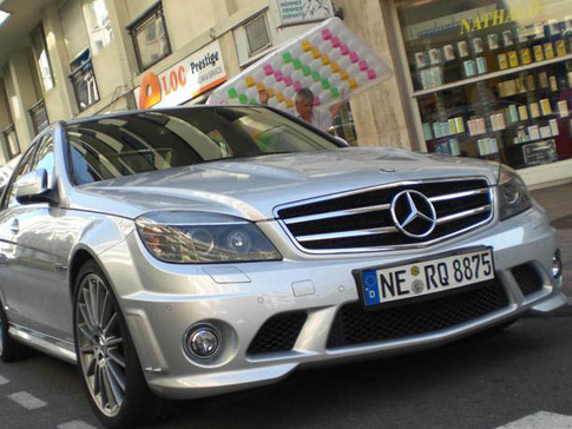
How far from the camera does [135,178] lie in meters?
4.31

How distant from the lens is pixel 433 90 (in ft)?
45.2

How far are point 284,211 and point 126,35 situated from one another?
17038 millimetres

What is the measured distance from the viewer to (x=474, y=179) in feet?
13.0

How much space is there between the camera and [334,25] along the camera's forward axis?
9.74 metres

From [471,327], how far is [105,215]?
67.1 inches

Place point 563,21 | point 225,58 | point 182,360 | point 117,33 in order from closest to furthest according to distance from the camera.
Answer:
1. point 182,360
2. point 563,21
3. point 225,58
4. point 117,33

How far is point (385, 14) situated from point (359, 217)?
1053cm

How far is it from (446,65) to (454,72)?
0.18 metres

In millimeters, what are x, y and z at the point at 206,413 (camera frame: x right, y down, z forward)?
(-376, 945, 3983)

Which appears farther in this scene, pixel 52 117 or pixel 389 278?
pixel 52 117

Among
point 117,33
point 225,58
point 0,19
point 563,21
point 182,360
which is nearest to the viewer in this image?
point 182,360

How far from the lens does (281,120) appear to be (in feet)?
18.1

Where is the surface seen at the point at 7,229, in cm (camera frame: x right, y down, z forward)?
(-189, 10, 569)

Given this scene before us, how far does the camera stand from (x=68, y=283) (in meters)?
4.21

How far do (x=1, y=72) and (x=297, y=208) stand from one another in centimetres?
2925

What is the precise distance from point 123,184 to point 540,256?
6.72 feet

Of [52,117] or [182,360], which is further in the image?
[52,117]

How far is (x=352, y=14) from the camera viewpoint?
44.6ft

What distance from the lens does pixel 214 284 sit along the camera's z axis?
3298 mm

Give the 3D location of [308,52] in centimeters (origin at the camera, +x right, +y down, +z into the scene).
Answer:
(26, -186, 966)

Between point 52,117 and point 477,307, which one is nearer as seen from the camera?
point 477,307

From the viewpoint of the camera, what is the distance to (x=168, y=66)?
17.9m
